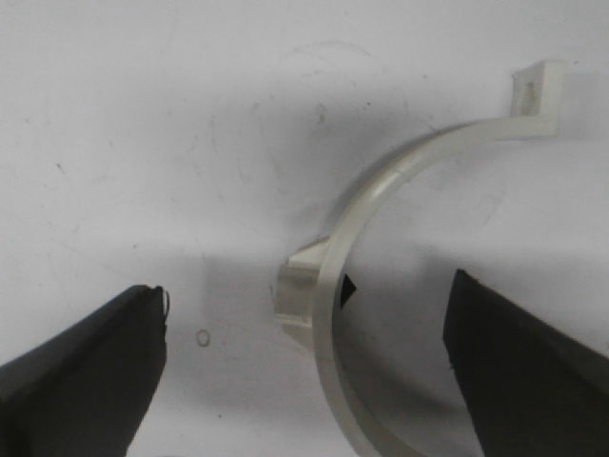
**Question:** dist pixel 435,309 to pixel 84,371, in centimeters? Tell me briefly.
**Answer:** Taking depth into account, pixel 435,309 and pixel 84,371 are 10.9 centimeters apart.

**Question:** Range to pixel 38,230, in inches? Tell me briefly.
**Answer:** Pixel 38,230 is at a depth of 6.2 inches.

